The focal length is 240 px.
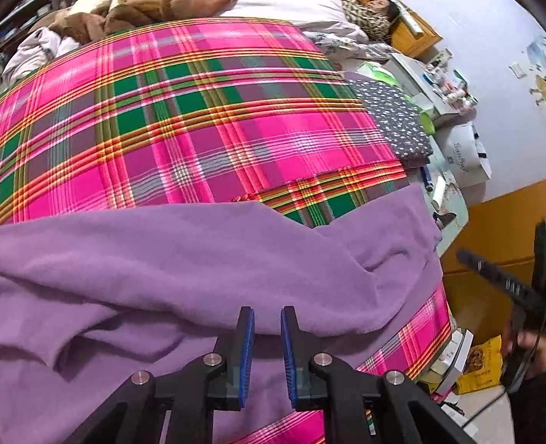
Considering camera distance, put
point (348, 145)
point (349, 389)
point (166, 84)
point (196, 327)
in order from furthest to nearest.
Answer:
point (348, 145), point (166, 84), point (196, 327), point (349, 389)

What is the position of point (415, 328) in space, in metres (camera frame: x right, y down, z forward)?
(0.198, 0.140, 0.257)

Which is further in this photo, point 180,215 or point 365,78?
point 365,78

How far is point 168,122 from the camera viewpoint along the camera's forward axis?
238mm

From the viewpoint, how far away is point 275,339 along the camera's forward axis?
192mm

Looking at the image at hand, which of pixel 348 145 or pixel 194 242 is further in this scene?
pixel 348 145

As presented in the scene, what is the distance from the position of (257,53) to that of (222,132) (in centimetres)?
18.9

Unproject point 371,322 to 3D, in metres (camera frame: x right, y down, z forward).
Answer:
(0.104, 0.103, 0.217)

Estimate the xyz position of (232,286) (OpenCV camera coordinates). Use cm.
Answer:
(-3.3, 5.3, 18.7)

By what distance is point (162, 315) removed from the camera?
0.557 feet

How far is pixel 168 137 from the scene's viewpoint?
23.2 centimetres

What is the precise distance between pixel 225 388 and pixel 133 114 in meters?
0.292

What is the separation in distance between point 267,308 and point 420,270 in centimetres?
23.0

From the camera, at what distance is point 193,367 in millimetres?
68

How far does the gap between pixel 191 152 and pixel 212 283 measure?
0.141m

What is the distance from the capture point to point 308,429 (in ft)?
0.581

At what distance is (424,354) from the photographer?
25.3cm

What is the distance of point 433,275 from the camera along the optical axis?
29.4 centimetres

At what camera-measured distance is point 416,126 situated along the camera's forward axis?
47.2cm

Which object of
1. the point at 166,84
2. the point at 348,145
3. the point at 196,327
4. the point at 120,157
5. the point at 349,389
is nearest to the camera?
the point at 349,389

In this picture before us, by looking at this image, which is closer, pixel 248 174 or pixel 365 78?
pixel 248 174

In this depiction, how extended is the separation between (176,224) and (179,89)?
19.0 centimetres

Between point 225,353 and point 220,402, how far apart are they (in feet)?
0.070
